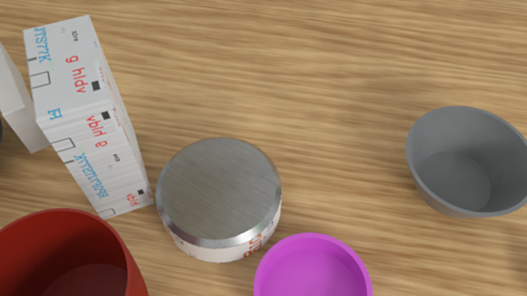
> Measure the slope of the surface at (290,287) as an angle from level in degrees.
~0 degrees.
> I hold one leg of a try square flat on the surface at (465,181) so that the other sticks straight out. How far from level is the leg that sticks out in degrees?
~90 degrees.
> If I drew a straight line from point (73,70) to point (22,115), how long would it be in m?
~0.108 m.
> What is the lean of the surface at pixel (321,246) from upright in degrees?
~5 degrees.
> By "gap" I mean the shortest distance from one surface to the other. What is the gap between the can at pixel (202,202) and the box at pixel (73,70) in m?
~0.007 m.
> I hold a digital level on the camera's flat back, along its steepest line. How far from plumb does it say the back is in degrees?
~57 degrees.
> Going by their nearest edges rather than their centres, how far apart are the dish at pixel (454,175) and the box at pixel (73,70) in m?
~0.178 m.
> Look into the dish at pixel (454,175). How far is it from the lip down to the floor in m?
~0.035 m.
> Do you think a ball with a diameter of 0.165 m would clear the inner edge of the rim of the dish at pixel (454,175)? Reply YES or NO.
NO.
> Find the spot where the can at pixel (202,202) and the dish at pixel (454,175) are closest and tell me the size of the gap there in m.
~0.087 m.
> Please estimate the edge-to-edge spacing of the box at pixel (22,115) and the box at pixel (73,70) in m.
~0.028 m.
